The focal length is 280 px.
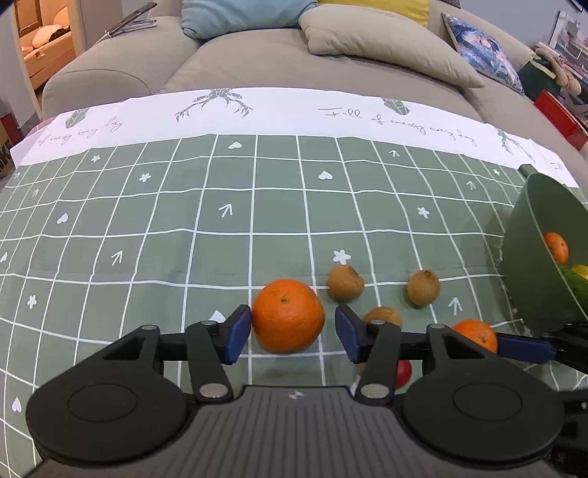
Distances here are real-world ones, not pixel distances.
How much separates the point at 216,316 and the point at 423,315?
0.507ft

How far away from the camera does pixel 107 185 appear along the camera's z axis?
0.245 m

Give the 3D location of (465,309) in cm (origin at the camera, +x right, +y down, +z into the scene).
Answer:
(14.4, 5.4, 19.6)

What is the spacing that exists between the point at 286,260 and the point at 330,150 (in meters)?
0.157

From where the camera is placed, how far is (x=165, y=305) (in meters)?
0.180

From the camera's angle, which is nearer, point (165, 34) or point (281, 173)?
point (281, 173)

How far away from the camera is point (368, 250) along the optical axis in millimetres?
222

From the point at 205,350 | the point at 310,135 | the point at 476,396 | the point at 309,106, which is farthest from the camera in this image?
the point at 309,106

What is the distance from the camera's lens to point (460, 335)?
8.4cm

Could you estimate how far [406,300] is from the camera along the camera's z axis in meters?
0.198

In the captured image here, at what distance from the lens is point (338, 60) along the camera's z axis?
48.2 cm

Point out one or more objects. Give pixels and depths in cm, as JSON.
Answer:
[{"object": "green checked tablecloth", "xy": [184, 206], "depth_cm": 23.4}, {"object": "orange", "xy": [287, 315], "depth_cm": 13.8}]

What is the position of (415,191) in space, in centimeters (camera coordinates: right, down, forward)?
(12.9, -5.8, 27.0)

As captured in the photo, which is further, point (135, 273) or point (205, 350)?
point (135, 273)

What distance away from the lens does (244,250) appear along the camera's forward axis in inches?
8.38

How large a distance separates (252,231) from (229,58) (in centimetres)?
47.6

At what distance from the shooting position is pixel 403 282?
207 mm

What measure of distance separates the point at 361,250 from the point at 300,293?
9.5 centimetres
